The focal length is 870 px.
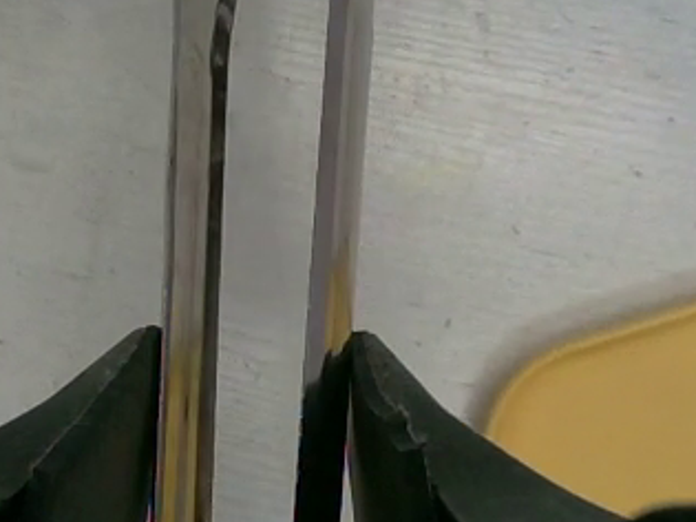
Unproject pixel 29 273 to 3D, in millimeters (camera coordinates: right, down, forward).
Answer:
(-96, 4, 255)

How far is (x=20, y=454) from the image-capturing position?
0.295 feet

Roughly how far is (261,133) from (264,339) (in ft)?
0.200

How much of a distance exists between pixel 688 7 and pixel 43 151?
0.190 meters

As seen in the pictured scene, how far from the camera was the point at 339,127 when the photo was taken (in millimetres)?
251

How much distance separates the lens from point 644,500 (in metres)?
0.263

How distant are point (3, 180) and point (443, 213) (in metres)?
0.131

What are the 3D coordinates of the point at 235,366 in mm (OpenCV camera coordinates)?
(-34, 32, 260)

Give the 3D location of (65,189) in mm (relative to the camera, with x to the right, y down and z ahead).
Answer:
(-84, -21, 252)

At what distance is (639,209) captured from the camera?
10.07 inches

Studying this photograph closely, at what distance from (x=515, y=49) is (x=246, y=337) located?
0.375ft

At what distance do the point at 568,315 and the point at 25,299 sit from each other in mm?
163

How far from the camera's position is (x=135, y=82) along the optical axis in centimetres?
24.8

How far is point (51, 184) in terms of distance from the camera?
252 millimetres

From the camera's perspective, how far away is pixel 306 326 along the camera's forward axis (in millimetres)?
251

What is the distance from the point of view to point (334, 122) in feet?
0.824

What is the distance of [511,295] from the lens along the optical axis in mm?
258

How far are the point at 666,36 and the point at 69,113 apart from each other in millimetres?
173
